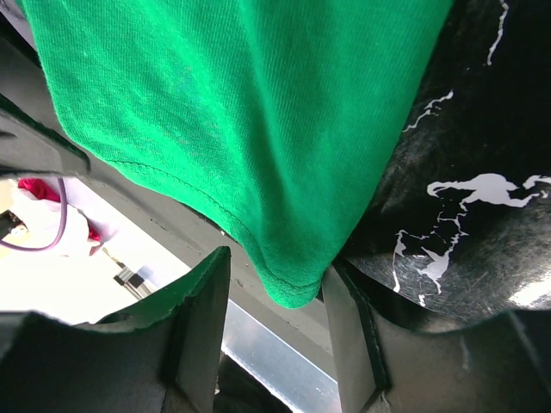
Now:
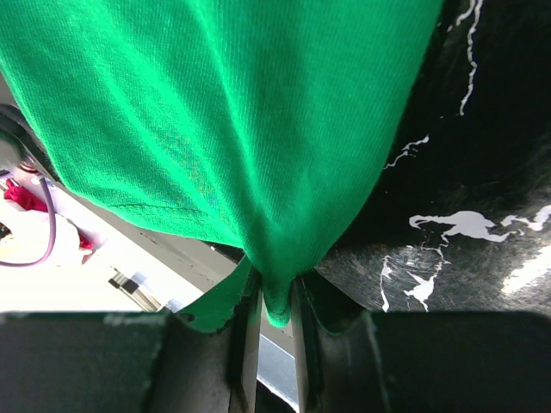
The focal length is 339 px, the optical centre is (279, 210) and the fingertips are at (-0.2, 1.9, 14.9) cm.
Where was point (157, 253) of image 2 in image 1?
[166, 241]
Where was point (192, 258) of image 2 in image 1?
[201, 245]
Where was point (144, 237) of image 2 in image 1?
[154, 223]
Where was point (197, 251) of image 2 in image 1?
[206, 237]
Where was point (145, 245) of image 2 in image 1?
[155, 233]
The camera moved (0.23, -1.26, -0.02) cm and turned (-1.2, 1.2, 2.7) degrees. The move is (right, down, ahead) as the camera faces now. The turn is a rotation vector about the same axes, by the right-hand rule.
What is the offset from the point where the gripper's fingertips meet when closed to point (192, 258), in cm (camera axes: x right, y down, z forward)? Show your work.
Match in image 1: (201, 245)
Lens distortion: small
Without the rotation = (201, 245) rotated by (1.2, -1.2, -2.7) degrees = (195, 242)
Disparity in y = 242 - 258 = -16 px
Pixels from centre = 242 - 210 = 32 px
Depth = (focal length * move down - pixels from centre * move ahead) / disparity = (339 * (-1.26) - 32 * (-0.02)) / (-16) = (-427.14 - (-0.64)) / (-16) = -426.5 / (-16) = 26.7 cm
Right of the camera = (x - centre x) * depth / focal length = (192 - 279) * 26.7 / 339 = -6.9 cm
Down from the camera = (y - centre y) * depth / focal length = (258 - 210) * 26.7 / 339 = 3.8 cm
From the fingertips = (right, down, depth) - fingertips = (-6.9, 3.8, 26.7) - (-0.2, 1.9, 14.9) = (-6.7, 1.9, 11.8) cm
Would the fingertips close on that exact spot? no
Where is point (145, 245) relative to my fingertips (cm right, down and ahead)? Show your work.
Match in image 1: (155, 233)
Lens distortion: small
Without the rotation = (155, 233) rotated by (1.2, -1.2, -2.7) degrees = (148, 232)
Disparity in y = 232 - 245 = -13 px
Pixels from centre = 232 - 210 = 22 px
Depth = (focal length * move down - pixels from centre * move ahead) / disparity = (339 * (-1.26) - 22 * (-0.02)) / (-13) = (-427.14 - (-0.44)) / (-13) = -426.7 / (-13) = 32.8 cm
Right of the camera = (x - centre x) * depth / focal length = (145 - 279) * 32.8 / 339 = -13.0 cm
Down from the camera = (y - centre y) * depth / focal length = (245 - 210) * 32.8 / 339 = 3.4 cm
From the fingertips = (right, down, depth) - fingertips = (-13.0, 3.4, 32.8) - (-0.2, 1.9, 14.9) = (-12.8, 1.5, 17.9) cm
Would the fingertips close on that exact spot? no
